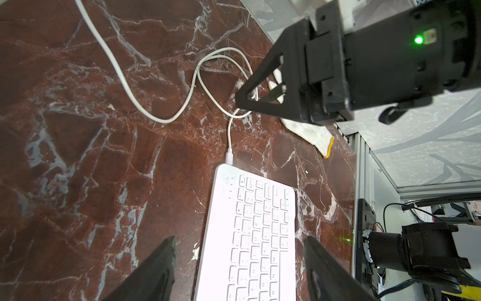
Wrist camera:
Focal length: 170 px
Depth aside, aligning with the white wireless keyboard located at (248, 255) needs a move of 1.1 centimeters to the right and 11.7 centimeters down.
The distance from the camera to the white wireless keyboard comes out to 21.0 centimeters.
